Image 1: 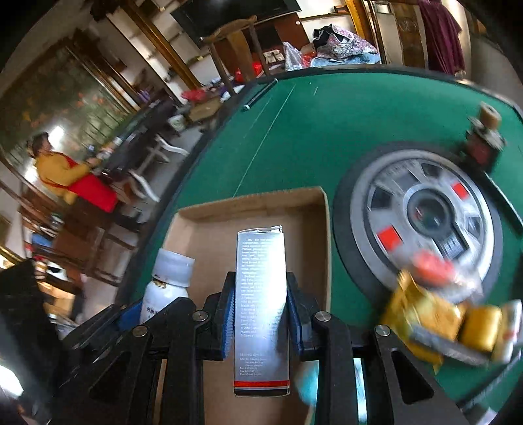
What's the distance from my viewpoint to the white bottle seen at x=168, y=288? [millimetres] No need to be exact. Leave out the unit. 135
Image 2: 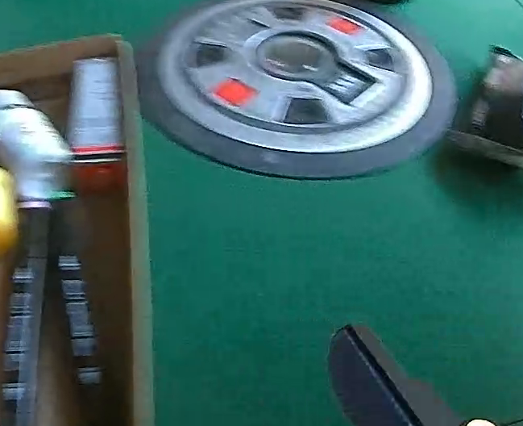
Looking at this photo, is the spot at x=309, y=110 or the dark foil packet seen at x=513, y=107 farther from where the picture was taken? spot at x=309, y=110
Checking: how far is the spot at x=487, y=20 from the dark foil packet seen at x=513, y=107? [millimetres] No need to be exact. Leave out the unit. 188
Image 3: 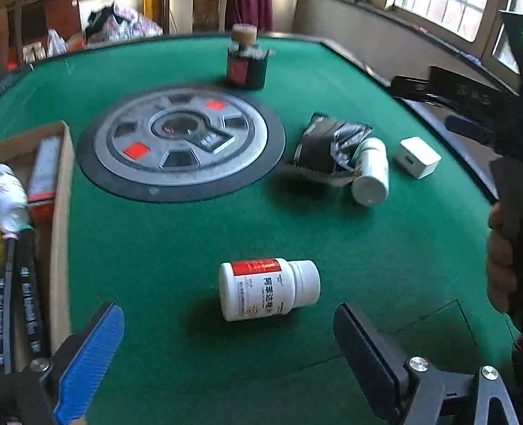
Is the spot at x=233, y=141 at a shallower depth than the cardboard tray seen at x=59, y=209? no
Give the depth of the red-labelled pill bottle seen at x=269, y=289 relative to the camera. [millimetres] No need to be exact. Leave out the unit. 150
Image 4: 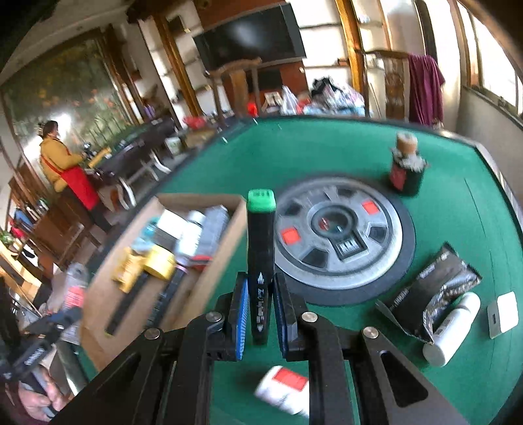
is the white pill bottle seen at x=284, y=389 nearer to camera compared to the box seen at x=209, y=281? yes
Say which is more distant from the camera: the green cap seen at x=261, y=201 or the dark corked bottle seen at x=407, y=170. dark corked bottle
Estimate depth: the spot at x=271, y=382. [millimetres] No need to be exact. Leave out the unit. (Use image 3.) 144
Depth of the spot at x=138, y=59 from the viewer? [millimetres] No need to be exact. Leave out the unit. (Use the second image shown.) 338
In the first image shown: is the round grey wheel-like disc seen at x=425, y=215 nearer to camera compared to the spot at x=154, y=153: yes
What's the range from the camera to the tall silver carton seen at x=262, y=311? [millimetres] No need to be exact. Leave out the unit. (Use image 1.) 94
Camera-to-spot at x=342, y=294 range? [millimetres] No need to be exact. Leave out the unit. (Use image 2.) 225
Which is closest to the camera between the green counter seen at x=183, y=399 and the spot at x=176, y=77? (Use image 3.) green counter seen at x=183, y=399
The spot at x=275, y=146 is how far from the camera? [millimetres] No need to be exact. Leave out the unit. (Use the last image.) 452
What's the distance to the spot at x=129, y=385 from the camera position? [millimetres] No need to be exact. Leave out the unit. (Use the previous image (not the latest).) 127
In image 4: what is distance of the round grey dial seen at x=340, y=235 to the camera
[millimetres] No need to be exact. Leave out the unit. 237
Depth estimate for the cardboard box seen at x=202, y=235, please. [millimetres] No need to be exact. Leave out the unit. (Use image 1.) 276
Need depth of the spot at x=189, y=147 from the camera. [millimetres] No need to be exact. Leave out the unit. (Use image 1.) 2220
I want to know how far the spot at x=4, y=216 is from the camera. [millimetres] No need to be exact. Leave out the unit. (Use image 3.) 150
